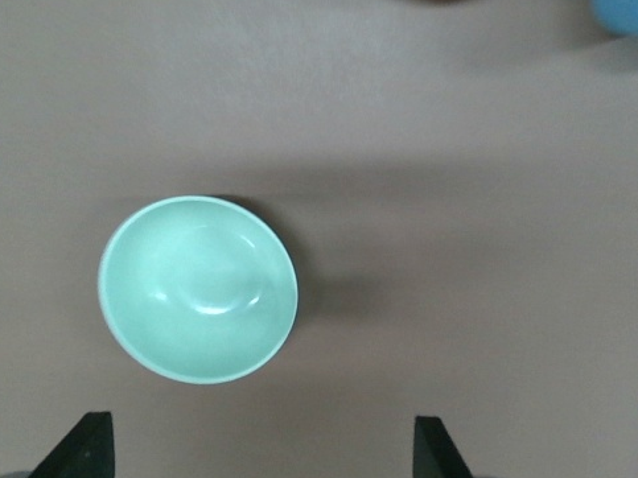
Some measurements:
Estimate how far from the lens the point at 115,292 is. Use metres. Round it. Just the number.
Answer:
0.36
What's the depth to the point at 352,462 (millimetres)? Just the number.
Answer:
441
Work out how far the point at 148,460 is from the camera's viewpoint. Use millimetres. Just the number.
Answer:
442
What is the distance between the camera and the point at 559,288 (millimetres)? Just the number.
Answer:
399
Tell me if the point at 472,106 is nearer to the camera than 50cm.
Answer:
Yes
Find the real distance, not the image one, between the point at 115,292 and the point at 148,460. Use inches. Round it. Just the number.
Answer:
7
